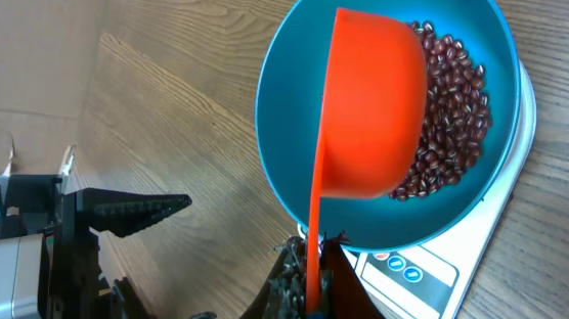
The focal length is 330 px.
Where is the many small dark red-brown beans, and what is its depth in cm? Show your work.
Position in the image: (452, 126)
Opposite edges: (436, 192), (455, 38)
Span in pixels = √((455 − 436)² + (192 − 38)²) = 155 px
Real span ≈ 9.8 cm
Distance = focal length × real span ÷ span in pixels = 330 × 9.8 ÷ 155 = 20.9 cm
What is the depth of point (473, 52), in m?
0.205
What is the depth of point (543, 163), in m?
0.215
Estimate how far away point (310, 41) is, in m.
0.243
